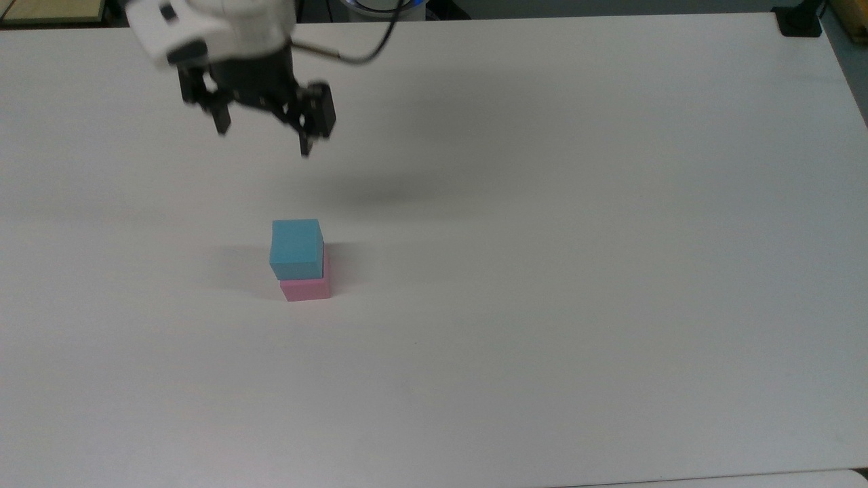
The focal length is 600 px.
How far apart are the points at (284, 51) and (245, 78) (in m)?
0.042
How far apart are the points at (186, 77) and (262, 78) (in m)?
0.101
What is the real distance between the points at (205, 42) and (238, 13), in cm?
3.7
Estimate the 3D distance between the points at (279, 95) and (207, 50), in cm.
10.4
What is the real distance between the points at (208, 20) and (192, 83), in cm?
14.6
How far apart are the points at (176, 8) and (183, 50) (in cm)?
3.1
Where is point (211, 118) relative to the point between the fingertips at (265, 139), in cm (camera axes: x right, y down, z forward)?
-5.0, -1.8, -2.4
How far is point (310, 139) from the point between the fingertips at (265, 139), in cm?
6.4
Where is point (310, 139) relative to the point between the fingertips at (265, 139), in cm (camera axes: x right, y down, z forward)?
5.6, 0.6, -3.0
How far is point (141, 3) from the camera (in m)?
0.470
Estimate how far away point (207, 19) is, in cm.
45.8
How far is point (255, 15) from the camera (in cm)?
46.4
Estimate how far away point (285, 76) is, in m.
0.553
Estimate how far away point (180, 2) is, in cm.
46.4
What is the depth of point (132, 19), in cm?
46.7
